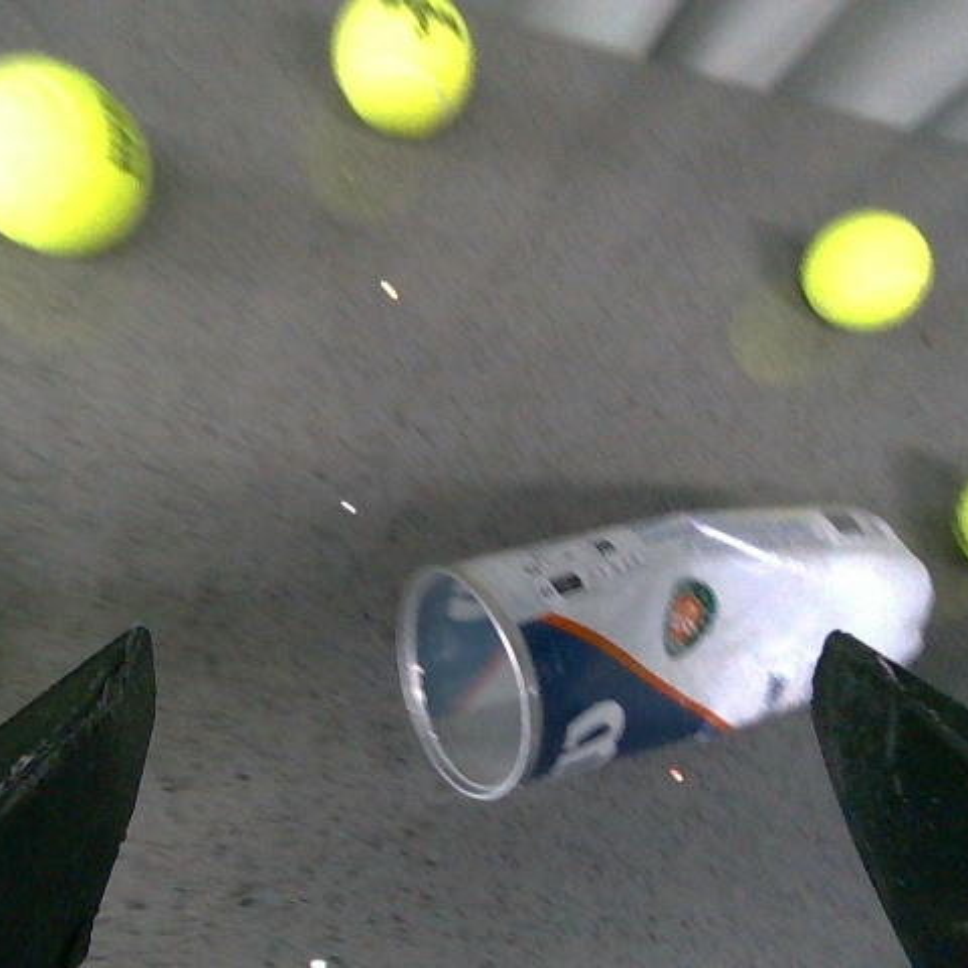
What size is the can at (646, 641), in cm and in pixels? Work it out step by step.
True size ≈ 21.5 cm
Edges: (403, 696), (929, 578)
Size in the image = √((929 - 403)² + (696 - 578)²) = 539 px
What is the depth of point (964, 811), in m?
0.08
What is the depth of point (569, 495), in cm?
36.9
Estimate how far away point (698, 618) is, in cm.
26.7
